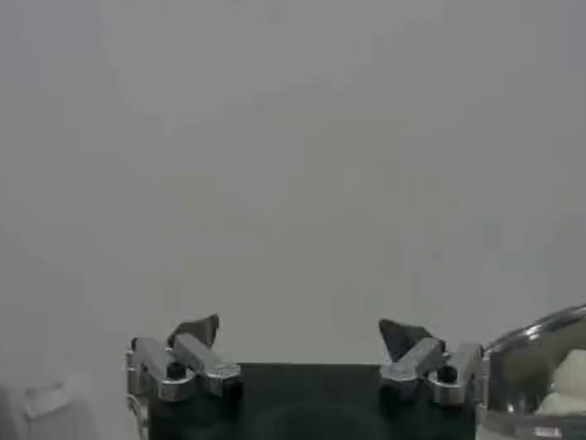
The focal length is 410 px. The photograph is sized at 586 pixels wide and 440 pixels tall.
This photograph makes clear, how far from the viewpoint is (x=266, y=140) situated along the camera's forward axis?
704 millimetres

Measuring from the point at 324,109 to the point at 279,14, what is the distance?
0.185m

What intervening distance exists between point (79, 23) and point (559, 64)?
0.849m

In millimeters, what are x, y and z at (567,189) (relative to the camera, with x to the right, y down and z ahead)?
(464, -52, 708)

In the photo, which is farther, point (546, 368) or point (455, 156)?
point (455, 156)

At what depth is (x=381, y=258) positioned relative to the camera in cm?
69.4

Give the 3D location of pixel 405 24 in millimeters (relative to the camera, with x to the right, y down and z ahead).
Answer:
(197, -343, 730)

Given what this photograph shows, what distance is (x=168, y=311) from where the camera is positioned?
69.6 centimetres

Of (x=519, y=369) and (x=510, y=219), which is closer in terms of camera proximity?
(x=519, y=369)

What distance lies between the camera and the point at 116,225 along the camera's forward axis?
2.312ft

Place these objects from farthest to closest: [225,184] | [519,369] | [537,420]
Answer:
[225,184], [519,369], [537,420]

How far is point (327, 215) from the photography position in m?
0.697

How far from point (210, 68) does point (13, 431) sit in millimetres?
733

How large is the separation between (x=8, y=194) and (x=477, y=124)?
0.839 m

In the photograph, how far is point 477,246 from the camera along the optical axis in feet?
2.303

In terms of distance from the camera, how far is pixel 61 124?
0.712 metres

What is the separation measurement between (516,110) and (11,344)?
0.982m

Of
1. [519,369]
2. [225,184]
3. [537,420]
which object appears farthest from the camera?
[225,184]

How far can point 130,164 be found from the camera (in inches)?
27.79

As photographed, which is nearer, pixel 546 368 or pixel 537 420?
pixel 537 420

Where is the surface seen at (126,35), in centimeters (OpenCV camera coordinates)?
(-29.1, -32.3, 71.1)

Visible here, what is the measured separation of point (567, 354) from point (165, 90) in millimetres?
703

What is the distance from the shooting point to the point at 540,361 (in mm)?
499
